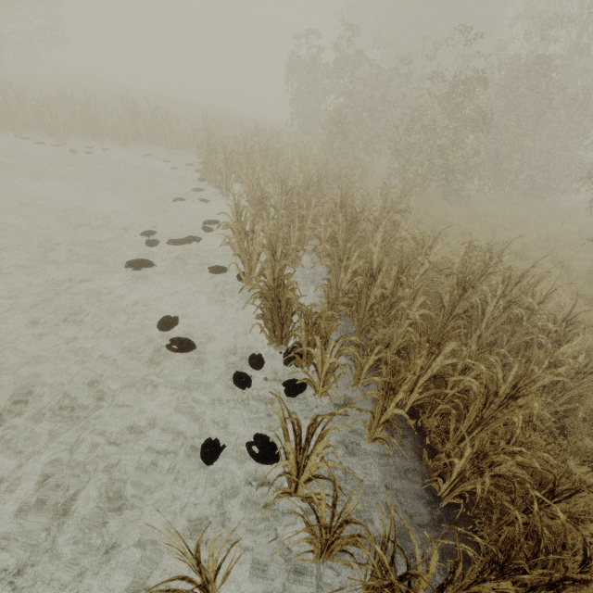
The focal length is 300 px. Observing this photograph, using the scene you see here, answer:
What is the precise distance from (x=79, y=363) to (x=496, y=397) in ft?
19.8

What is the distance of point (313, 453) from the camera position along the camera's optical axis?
8.61ft

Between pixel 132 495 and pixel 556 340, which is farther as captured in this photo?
pixel 556 340

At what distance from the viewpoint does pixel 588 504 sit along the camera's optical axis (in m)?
3.56

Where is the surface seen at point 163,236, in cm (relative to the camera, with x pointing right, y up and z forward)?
(-382, 172, 852)

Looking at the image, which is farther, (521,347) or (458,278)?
(521,347)

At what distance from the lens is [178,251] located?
8008 millimetres

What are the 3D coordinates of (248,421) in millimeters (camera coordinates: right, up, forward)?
(-705, -1842, 4383)

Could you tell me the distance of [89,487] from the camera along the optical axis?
3.57m

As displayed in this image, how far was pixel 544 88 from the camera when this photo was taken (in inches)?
448

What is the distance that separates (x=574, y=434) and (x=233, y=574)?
17.0 feet

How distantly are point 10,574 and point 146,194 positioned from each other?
34.2 feet

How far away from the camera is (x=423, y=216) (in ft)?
36.1

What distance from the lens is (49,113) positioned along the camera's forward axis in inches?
475

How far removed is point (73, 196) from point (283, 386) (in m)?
9.82

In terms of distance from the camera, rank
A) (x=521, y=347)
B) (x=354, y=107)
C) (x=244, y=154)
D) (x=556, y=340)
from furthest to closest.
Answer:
(x=354, y=107), (x=244, y=154), (x=521, y=347), (x=556, y=340)

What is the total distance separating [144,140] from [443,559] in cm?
1824

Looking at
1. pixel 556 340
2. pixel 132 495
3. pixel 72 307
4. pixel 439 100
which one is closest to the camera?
pixel 132 495

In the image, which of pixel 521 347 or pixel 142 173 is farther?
pixel 142 173

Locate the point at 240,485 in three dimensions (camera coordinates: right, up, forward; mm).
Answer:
(-702, -2361, 3713)

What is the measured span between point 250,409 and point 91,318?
367 cm

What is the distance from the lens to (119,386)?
4.66m
